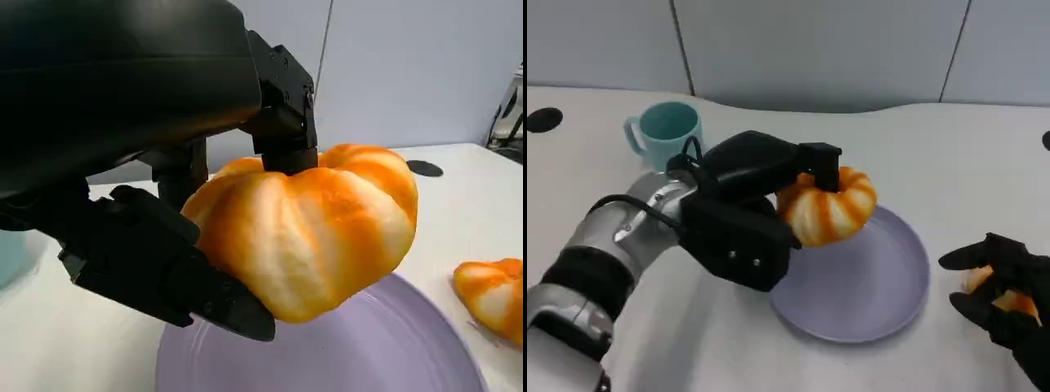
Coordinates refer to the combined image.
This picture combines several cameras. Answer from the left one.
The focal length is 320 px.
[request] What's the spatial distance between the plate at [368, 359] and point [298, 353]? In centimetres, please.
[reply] My estimate is 4.8 cm.
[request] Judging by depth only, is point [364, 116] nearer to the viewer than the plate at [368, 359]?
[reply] no
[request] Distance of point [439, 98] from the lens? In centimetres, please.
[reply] Somewhere near 53.7 cm.
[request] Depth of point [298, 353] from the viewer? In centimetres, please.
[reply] It's 22.1 cm away.
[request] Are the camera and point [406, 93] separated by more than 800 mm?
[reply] no
